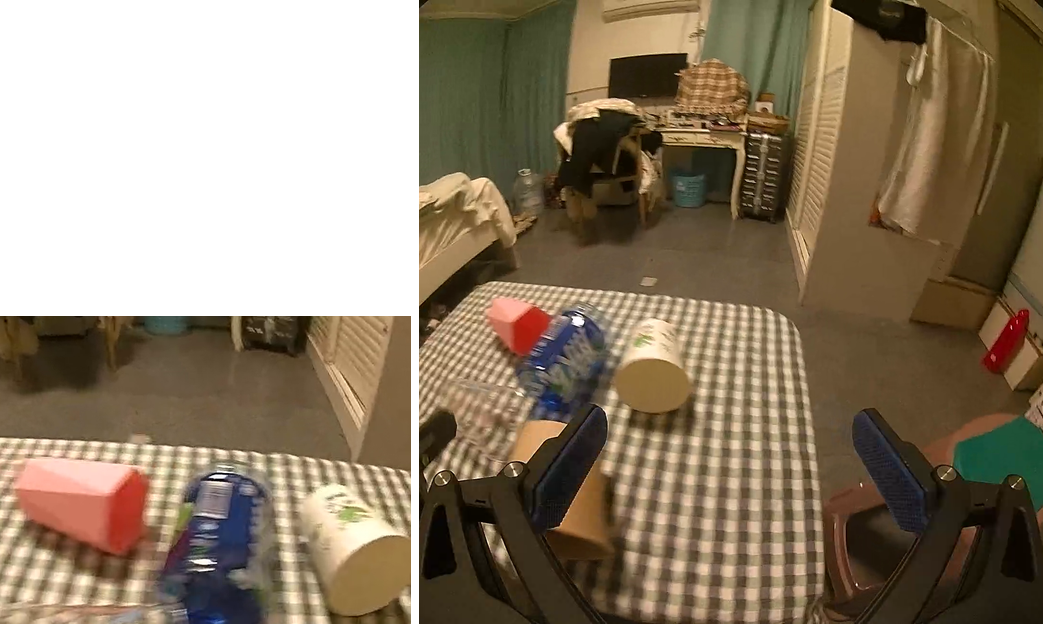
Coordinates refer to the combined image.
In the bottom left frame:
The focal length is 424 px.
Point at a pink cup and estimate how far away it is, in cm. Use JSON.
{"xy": [84, 503], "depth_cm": 28.9}
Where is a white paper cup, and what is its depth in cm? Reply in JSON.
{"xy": [358, 550], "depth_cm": 24.4}
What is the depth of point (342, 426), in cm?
154.5
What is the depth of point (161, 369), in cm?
197.5
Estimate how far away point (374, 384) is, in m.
1.148
